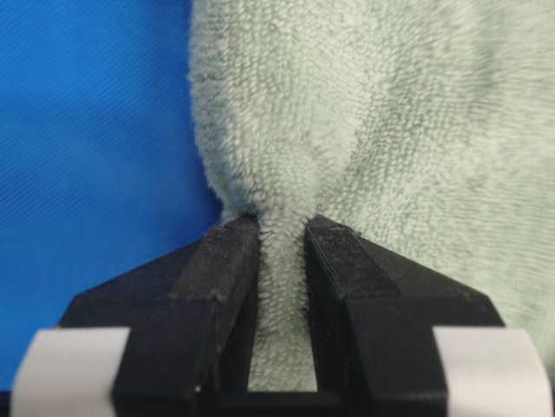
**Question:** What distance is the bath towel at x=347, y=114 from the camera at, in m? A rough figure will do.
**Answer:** 0.14 meters or so.

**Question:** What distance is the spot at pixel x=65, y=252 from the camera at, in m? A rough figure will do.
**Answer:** 0.16 meters or so.

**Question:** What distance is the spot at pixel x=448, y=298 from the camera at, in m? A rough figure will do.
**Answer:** 0.09 meters or so.

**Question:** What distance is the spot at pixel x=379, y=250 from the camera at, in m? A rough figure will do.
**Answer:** 0.12 meters or so.

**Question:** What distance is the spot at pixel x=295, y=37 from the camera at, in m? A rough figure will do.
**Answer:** 0.13 meters or so.

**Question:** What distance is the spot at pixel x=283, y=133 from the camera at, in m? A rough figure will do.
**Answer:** 0.13 meters or so.

